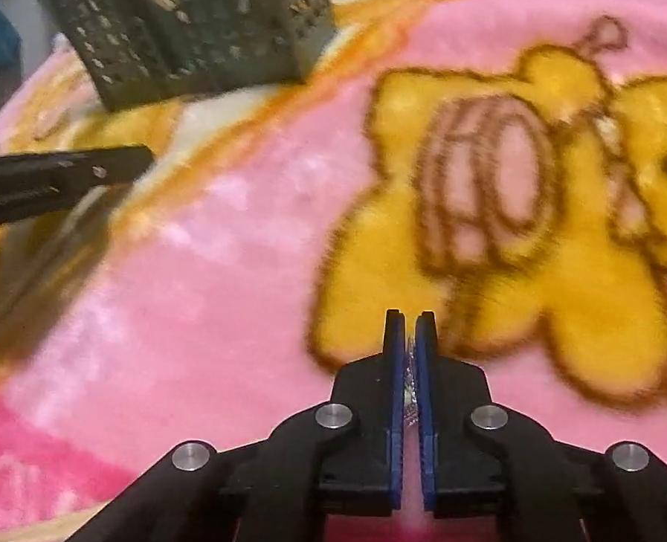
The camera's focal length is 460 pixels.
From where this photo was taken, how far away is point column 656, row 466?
5.8cm
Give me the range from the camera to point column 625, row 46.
18.1cm
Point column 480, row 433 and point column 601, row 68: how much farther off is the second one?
10.4cm
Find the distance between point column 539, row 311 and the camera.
12.7cm
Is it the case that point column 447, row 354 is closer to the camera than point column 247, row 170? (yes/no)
yes
